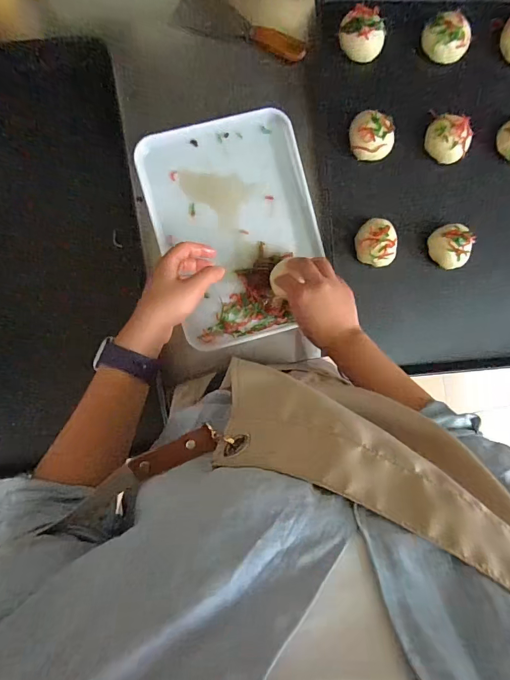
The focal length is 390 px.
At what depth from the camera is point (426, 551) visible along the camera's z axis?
0.19 meters

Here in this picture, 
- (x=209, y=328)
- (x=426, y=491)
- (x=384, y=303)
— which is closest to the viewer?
(x=426, y=491)

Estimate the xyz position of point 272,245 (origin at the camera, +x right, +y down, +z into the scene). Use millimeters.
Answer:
(28, -145, 617)

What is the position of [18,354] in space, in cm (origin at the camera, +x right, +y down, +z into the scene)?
(-41.9, 2.8, 71.3)

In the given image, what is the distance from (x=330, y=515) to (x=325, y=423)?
0.226 ft

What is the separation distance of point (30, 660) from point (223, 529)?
0.289 feet

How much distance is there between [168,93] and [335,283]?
1.563 ft

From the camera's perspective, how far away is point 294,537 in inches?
7.58

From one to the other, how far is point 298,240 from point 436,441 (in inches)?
16.02

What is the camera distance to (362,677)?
150 millimetres

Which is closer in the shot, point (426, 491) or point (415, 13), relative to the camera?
point (426, 491)

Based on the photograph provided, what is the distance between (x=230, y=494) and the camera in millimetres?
213

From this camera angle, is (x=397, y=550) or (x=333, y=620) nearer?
(x=333, y=620)

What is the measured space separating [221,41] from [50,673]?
0.79m

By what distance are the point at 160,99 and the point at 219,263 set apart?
1.116ft

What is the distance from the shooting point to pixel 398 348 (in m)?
0.78

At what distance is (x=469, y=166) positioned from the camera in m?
0.67

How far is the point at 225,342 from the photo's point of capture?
1.976ft

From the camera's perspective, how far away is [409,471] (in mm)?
233

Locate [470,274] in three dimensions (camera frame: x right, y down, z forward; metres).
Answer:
(0.385, -0.115, 0.689)

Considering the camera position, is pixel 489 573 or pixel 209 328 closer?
pixel 489 573

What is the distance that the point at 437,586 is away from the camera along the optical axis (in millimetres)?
183

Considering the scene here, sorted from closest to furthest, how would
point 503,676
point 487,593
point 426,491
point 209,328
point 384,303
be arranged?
point 503,676, point 487,593, point 426,491, point 209,328, point 384,303
